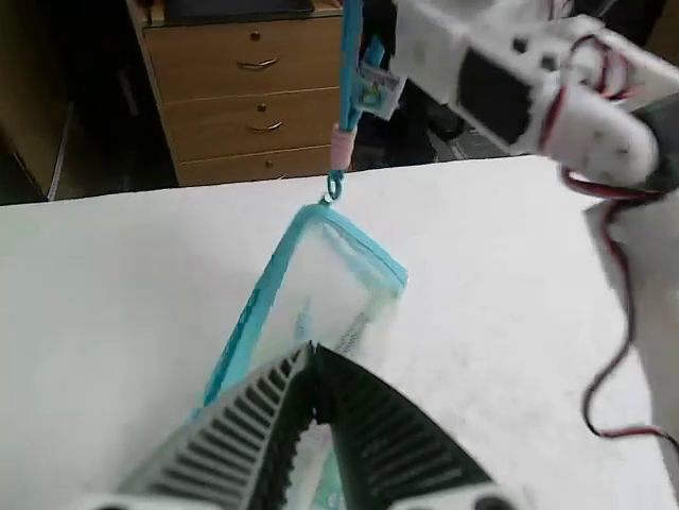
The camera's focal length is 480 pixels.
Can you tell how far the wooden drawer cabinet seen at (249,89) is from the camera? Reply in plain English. The range from the camera to the wooden drawer cabinet seen at (249,89) is 108.9 centimetres.
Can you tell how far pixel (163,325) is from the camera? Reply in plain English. The range from the camera to pixel (163,325) is 40.7 centimetres.
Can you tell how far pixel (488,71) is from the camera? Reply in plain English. The range from the camera to pixel (488,71) is 17.2 centimetres.
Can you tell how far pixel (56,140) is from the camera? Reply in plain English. The range from the camera to pixel (56,140) is 114.8 centimetres.
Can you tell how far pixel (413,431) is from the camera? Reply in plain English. The range from the camera to pixel (413,431) is 9.8 centimetres.
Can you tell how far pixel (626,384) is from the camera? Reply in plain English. The range from the camera to pixel (626,384) is 39.2 centimetres.
